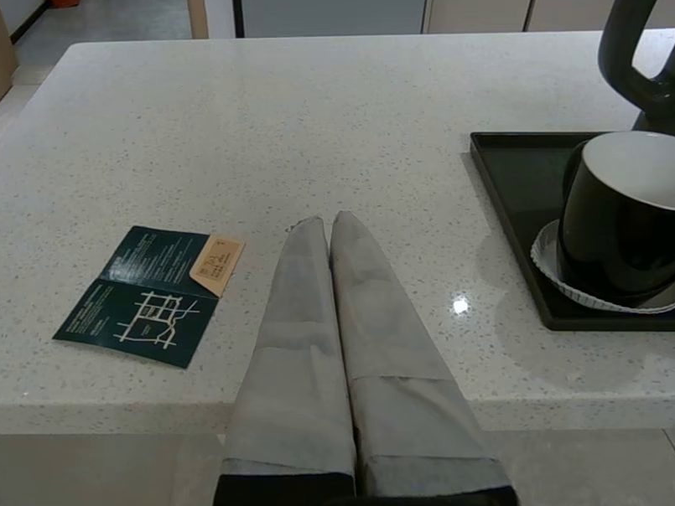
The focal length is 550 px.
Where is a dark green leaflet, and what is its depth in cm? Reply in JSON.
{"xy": [147, 297], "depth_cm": 39.1}
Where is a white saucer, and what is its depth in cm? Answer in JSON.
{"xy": [664, 297], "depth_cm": 36.3}
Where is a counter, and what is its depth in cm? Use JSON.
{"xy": [285, 109], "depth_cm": 60.4}
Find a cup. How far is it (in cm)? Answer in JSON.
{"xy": [641, 209], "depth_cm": 30.7}
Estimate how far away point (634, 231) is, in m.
0.318
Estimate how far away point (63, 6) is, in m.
3.079
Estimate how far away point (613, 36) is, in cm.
37.9
